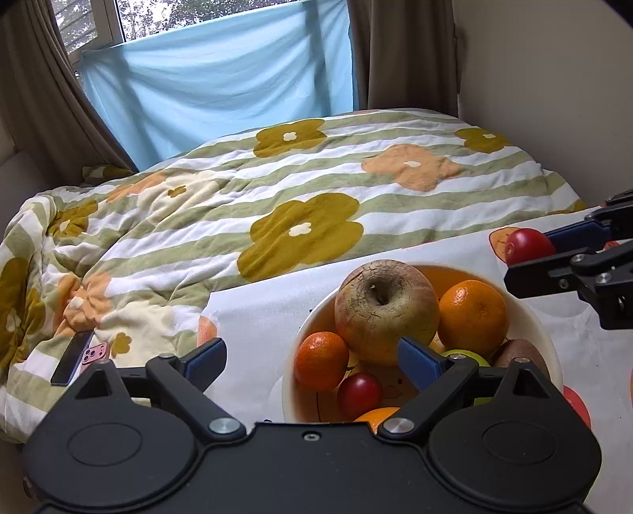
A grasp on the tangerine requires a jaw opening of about 3.4 cm.
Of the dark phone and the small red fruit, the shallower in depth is the small red fruit.
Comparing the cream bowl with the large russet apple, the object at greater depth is the cream bowl.
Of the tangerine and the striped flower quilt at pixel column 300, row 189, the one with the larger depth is the striped flower quilt.
